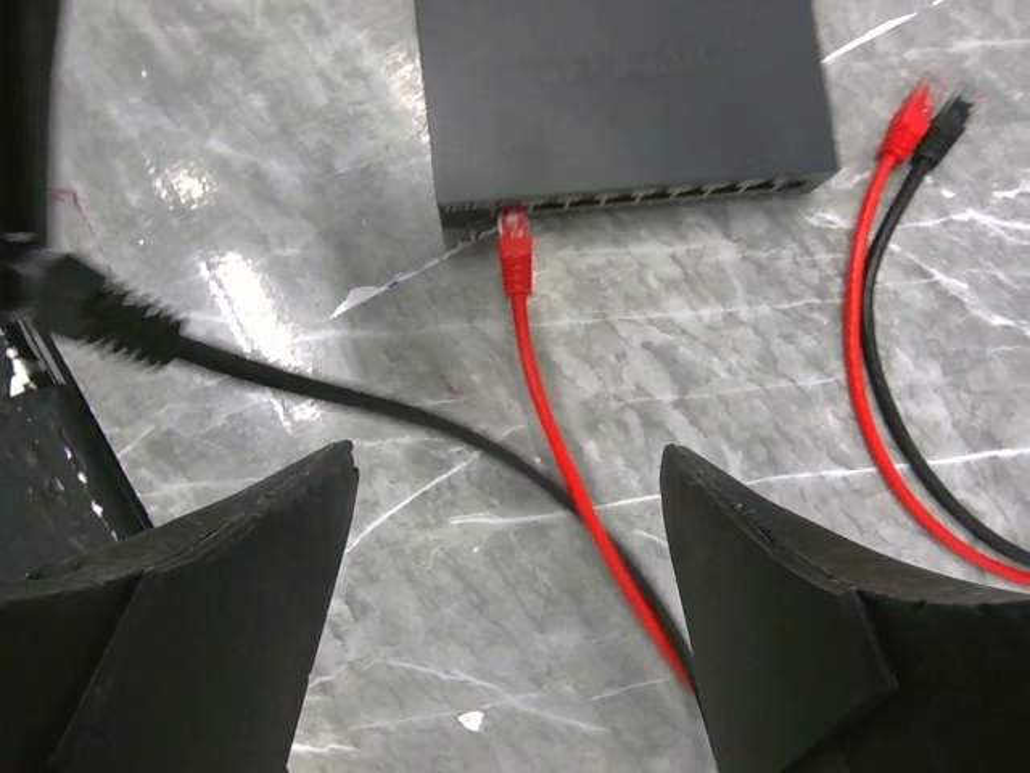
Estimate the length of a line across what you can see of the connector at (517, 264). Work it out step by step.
Real size: about 3.5 cm
Edges: (511, 208), (521, 296)
Size in pixels = sqrt((521 - 511)^2 + (296 - 208)^2) = 89 px
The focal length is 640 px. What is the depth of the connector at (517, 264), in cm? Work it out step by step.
Distance = focal length * real size / size in pixels = 640 * 3.5 / 89 = 25.2 cm
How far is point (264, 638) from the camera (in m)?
0.10
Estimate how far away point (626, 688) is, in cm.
26.1
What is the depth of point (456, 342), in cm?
26.1
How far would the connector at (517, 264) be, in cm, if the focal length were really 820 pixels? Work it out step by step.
Distance = focal length * real size / size in pixels = 820 * 3.5 / 89 = 32.2 cm
